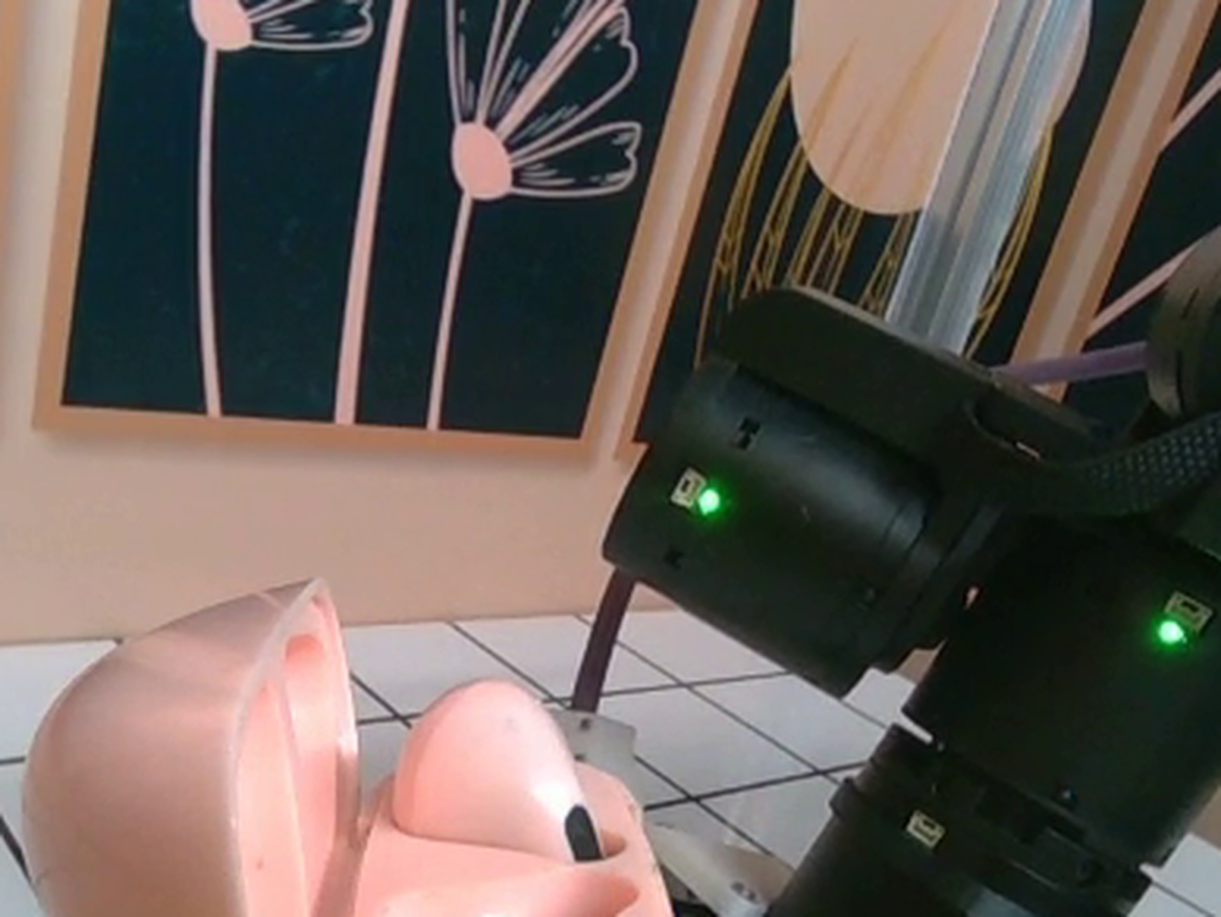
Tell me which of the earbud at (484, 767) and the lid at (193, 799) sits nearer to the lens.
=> lid
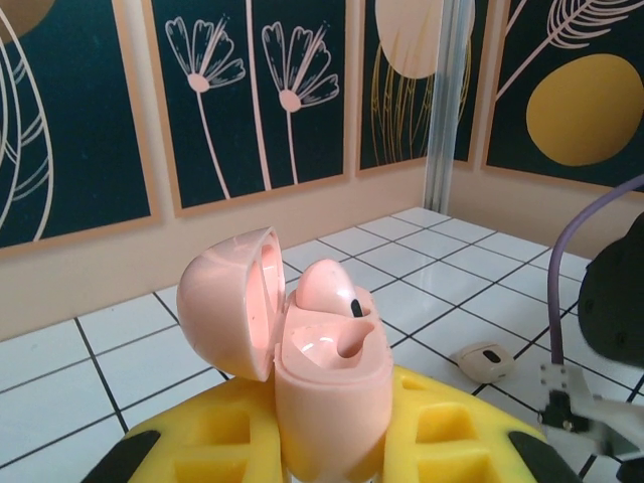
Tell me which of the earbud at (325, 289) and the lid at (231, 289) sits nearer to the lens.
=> lid
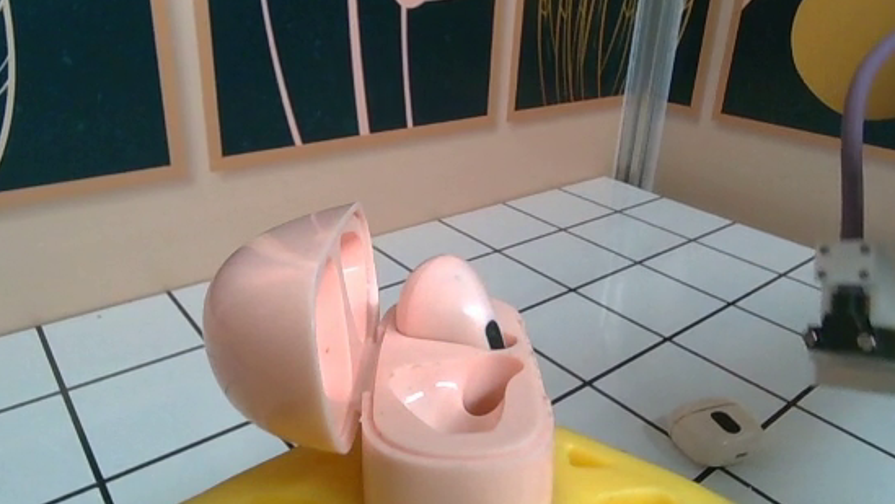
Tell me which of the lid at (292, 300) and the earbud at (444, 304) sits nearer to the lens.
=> lid
